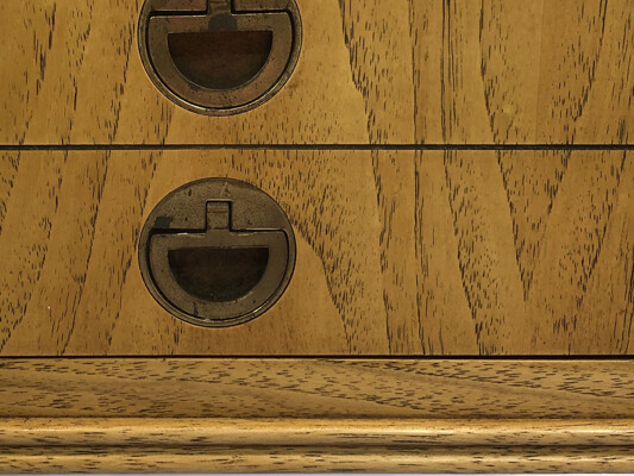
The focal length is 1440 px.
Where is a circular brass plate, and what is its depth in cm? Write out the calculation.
Position in the image: (219, 33)
Edge pixels: (140, 57), (297, 10)
Apparent size = √((297 − 140)² + (57 − 10)²) = 164 px
True size ≈ 6.5 cm
Distance from the camera = focal length × true size / apparent size = 1440 × 6.5 / 164 = 57.1 cm
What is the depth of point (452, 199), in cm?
58.7
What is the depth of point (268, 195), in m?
0.59
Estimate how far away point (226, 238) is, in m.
0.59
